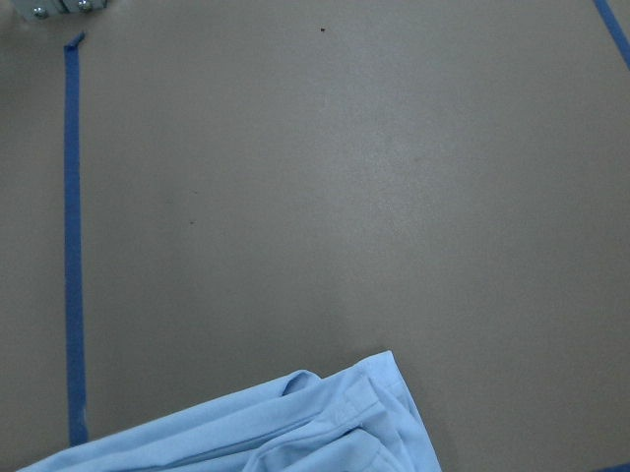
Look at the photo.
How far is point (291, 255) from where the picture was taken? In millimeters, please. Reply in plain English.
In camera coordinates, point (291, 255) has a depth of 282 millimeters.
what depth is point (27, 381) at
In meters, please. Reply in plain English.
The camera sees point (27, 381) at a depth of 0.256 meters.
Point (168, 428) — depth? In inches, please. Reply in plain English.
The camera is separated from point (168, 428) by 9.7 inches.
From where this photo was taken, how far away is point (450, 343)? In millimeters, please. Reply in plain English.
From the lens, point (450, 343) is about 262 millimeters away.
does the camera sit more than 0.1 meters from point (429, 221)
Yep
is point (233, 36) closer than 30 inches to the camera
Yep
